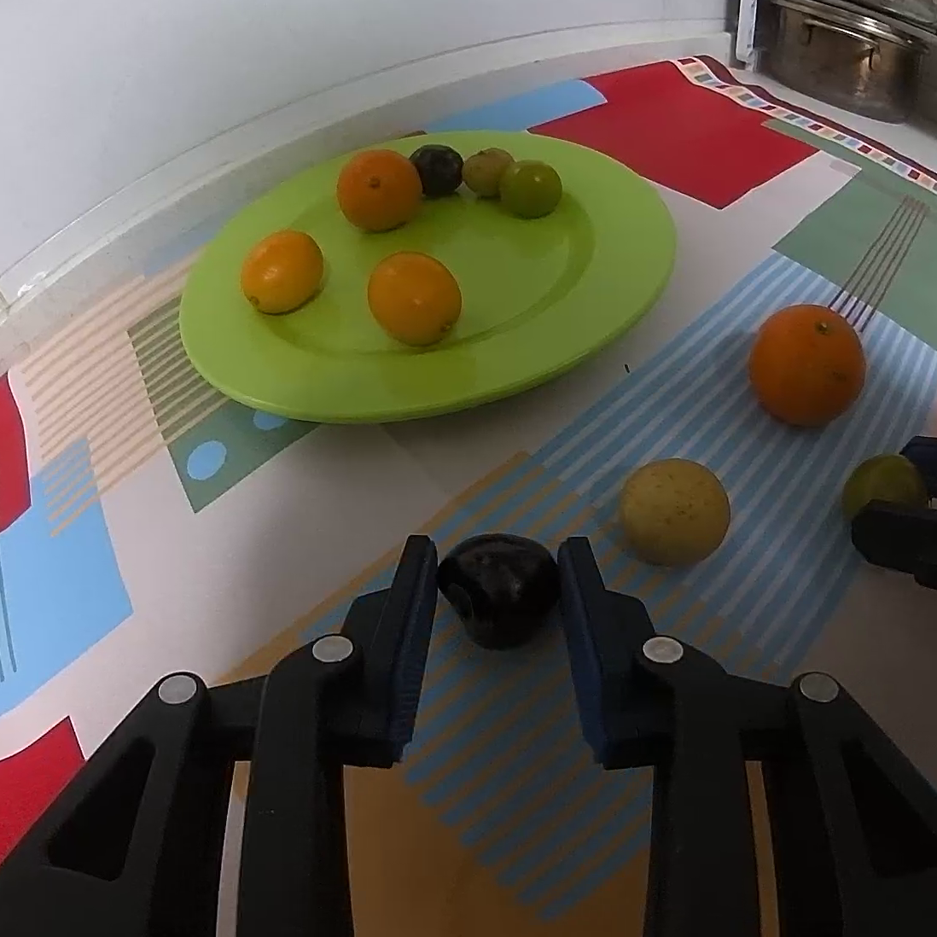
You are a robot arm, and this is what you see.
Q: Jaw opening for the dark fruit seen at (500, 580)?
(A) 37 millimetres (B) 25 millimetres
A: B
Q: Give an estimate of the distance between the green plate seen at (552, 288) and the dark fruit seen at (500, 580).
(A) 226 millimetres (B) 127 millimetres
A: B
